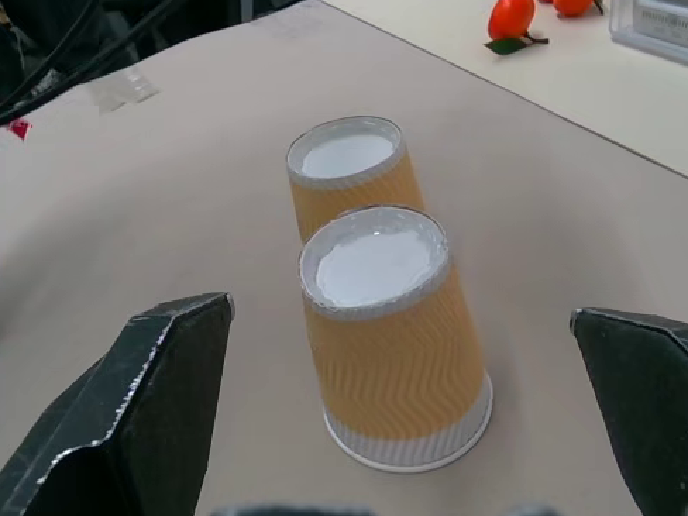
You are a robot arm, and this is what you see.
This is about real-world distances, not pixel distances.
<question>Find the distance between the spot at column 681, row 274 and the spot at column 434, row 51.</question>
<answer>Roughly 33.5 cm.</answer>
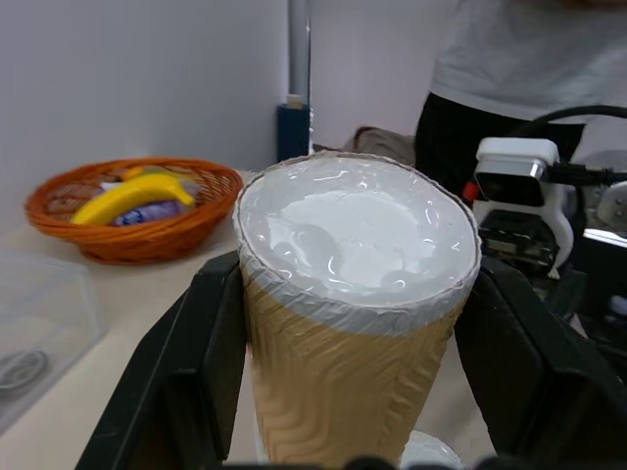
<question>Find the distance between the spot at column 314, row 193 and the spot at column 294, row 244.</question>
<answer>Roughly 2.0 cm.</answer>
